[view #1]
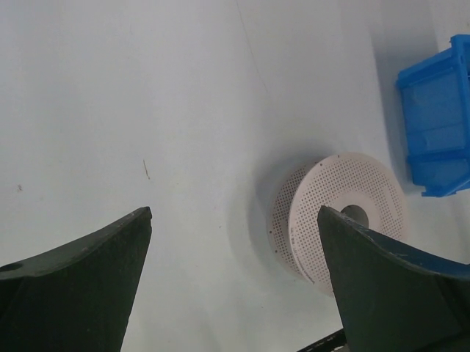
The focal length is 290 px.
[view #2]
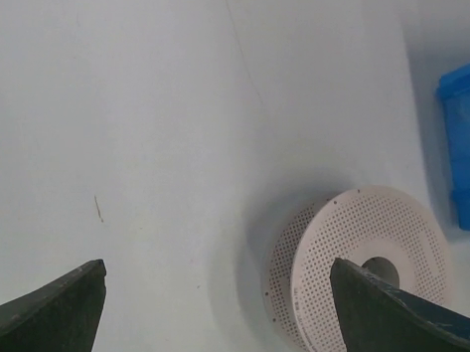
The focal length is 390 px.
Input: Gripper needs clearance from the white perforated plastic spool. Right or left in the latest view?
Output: left
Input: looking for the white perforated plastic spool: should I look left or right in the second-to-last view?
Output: right
